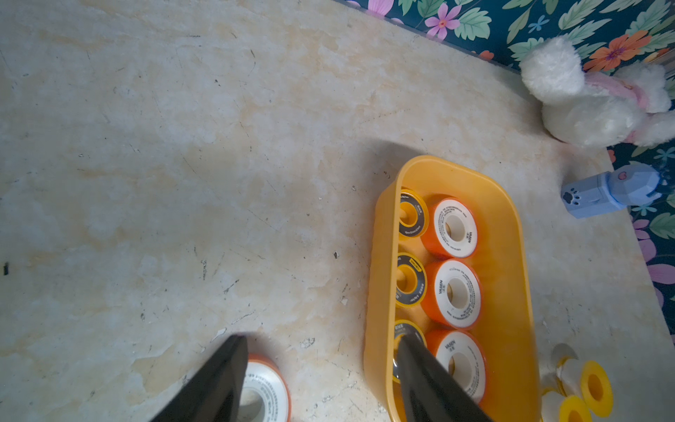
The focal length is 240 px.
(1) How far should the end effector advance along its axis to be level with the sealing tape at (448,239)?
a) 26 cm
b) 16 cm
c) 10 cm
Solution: b)
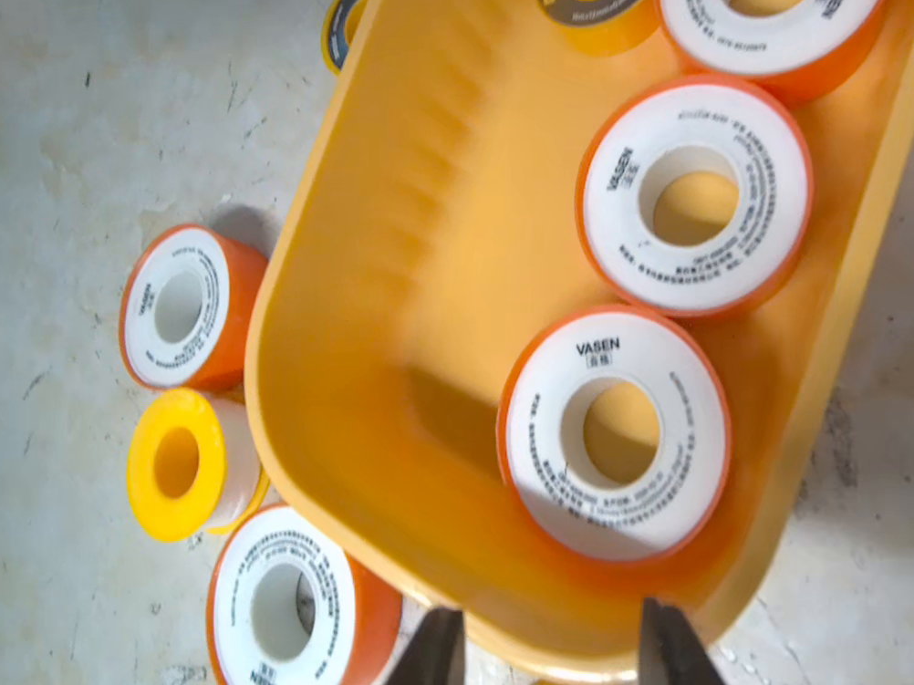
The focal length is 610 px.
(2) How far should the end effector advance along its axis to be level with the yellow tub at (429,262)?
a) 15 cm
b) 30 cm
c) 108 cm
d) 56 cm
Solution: a)
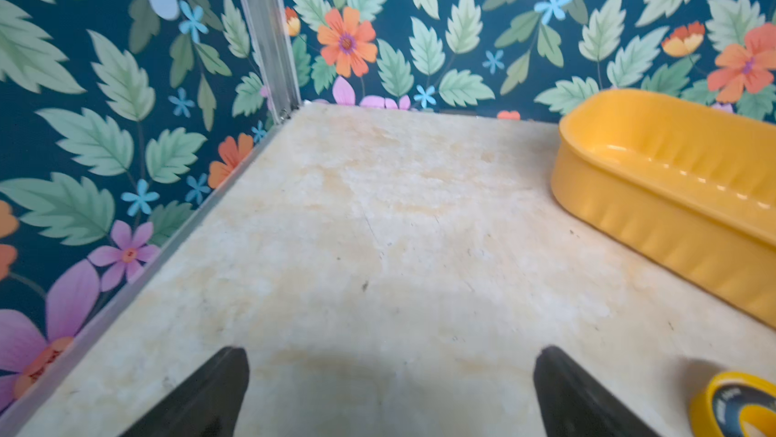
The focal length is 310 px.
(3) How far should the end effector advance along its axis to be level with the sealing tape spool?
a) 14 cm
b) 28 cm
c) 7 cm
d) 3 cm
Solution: d)
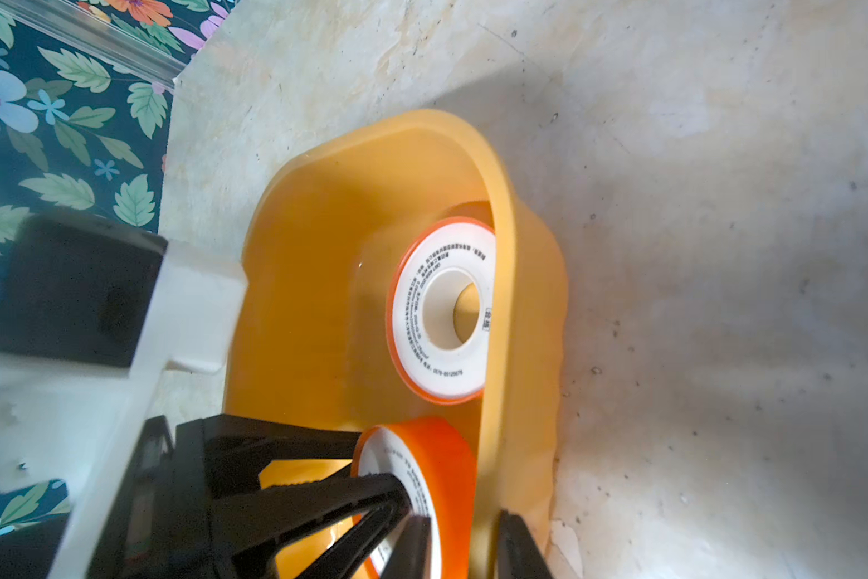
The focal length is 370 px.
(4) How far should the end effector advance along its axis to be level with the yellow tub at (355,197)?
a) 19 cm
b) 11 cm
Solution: b)
